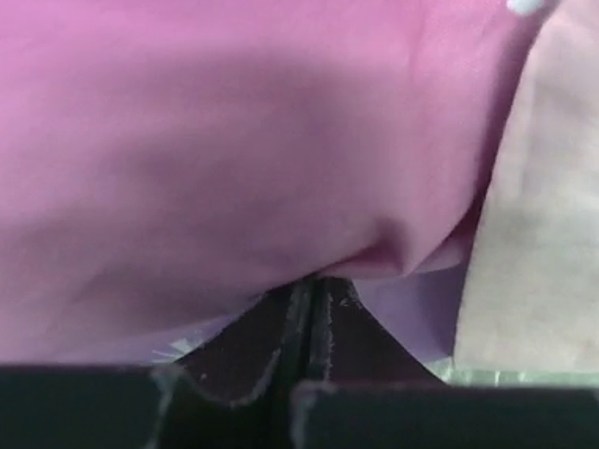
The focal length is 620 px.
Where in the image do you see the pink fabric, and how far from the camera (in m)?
[238,46], 0.114 m

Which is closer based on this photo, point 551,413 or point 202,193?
point 551,413

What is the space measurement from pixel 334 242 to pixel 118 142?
49 mm

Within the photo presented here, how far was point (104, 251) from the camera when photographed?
127 millimetres

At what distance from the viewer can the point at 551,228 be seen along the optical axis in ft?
0.481

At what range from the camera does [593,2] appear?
0.125m

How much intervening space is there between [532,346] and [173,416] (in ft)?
0.504

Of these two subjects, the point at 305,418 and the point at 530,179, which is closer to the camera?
the point at 305,418

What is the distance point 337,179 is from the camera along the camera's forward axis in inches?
5.08

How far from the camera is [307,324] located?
0.101 metres

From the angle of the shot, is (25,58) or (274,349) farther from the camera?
(25,58)

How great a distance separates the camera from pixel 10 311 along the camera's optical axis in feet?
0.421

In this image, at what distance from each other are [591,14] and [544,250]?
57 millimetres

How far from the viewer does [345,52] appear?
11.8 cm

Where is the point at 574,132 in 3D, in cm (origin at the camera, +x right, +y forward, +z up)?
(6.3, 13.5, 2.1)

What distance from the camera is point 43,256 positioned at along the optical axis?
0.124m

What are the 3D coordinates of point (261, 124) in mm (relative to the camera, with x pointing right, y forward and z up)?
(-7, 122, 20)

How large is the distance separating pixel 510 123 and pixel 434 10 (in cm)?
3.2
